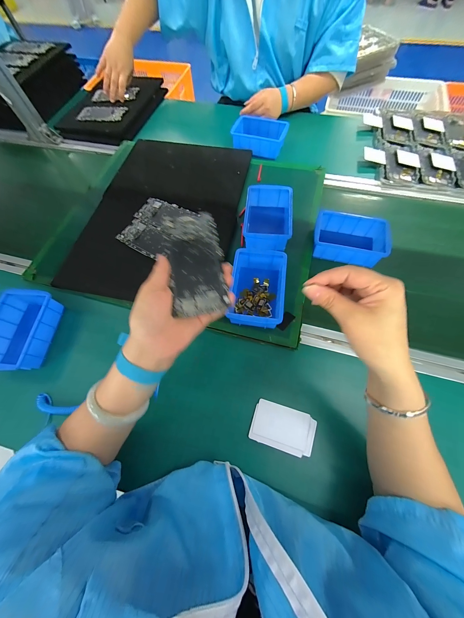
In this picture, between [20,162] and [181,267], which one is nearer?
[181,267]

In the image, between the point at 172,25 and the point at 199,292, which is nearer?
the point at 199,292

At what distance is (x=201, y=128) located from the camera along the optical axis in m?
0.77

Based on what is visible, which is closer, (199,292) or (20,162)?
(199,292)

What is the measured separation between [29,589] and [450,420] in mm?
654

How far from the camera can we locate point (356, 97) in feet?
5.12

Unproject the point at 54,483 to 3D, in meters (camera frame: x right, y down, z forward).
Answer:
(-0.189, 0.186, 0.235)

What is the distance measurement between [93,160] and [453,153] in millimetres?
1053

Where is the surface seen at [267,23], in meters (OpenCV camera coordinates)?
(0.095, -0.769, 0.593)

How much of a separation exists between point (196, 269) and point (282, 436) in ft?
0.97

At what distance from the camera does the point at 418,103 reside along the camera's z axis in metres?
1.44

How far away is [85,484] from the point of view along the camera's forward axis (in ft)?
0.78

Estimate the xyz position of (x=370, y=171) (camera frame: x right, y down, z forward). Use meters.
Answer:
(0.377, -0.376, 0.601)

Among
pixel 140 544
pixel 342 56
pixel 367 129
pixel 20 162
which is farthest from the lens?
pixel 20 162

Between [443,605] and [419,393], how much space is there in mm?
159

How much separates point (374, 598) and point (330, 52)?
1.06 metres

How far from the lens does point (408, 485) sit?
24.9cm

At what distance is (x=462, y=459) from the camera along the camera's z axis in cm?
41.9

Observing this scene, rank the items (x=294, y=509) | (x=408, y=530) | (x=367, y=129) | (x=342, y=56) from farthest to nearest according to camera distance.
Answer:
(x=367, y=129) → (x=342, y=56) → (x=294, y=509) → (x=408, y=530)

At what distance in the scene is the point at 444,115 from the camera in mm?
674

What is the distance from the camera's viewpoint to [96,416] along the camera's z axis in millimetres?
271

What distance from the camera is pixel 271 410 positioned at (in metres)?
0.37

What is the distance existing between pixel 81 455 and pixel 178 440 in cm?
17.5
